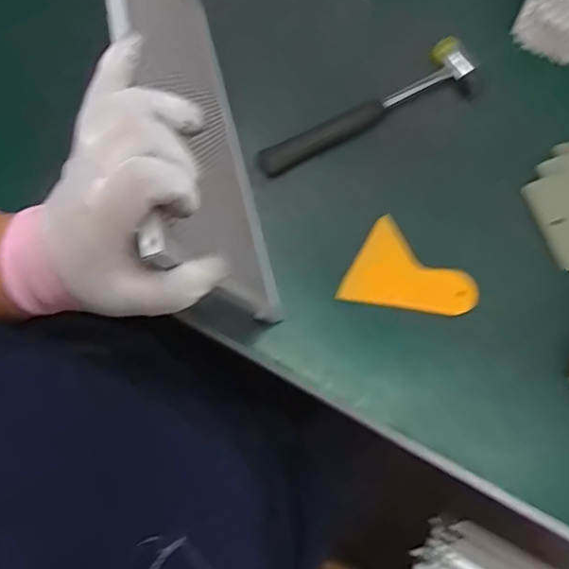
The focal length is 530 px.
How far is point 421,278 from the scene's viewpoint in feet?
1.514

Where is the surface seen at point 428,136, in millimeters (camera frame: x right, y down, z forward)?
(145, -151, 538)

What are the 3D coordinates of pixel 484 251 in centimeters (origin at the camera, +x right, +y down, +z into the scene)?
(20.5, -3.5, 55.9)

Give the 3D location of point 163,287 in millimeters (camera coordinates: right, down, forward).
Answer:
(-60, 1, 264)

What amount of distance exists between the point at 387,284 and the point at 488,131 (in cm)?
21.0

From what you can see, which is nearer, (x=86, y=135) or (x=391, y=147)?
(x=86, y=135)

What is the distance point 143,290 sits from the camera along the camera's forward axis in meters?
0.267

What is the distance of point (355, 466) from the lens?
57.3 cm

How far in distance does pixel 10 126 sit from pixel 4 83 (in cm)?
7.7

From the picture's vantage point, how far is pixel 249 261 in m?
0.448

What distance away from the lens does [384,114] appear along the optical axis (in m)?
0.506

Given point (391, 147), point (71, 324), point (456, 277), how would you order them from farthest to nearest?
point (391, 147), point (456, 277), point (71, 324)

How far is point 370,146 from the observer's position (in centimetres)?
53.5

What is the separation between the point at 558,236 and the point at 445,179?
123mm

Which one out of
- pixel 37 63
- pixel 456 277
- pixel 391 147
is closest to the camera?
pixel 456 277

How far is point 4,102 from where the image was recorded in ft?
2.263

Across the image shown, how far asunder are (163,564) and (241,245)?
267 millimetres

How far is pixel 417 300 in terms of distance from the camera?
457mm

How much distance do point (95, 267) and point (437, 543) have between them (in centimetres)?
45.3

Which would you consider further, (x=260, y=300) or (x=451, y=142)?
(x=451, y=142)

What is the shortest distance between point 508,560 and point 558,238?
0.994 ft

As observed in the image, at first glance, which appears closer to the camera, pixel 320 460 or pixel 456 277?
pixel 456 277

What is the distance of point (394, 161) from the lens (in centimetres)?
54.6
